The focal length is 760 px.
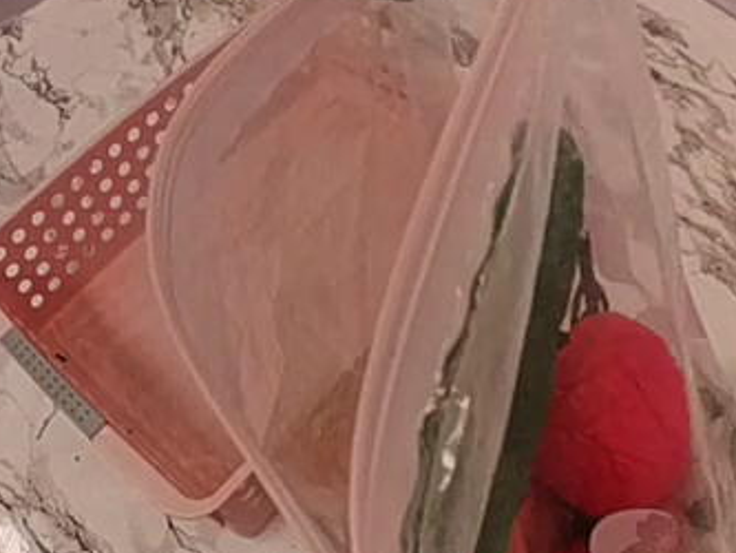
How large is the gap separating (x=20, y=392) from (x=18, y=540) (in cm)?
9.2

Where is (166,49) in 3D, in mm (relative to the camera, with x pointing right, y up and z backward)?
(-161, 182, -580)

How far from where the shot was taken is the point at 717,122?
488mm

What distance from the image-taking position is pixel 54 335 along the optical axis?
0.43 metres

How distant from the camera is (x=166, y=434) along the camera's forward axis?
1.290 feet

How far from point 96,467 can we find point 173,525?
0.189 ft

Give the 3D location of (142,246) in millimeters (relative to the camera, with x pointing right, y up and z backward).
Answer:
(-141, 19, -463)

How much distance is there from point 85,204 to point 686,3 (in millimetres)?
485

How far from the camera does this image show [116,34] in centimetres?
60.2

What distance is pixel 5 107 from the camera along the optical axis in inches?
22.40

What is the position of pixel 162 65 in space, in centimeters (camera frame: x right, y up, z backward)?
(-16.1, 16.7, -57.1)

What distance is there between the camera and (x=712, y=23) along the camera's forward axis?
1.803 feet

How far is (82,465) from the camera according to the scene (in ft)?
1.28

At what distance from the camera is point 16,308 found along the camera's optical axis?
1.339 feet

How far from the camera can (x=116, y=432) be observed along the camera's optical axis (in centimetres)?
31.0
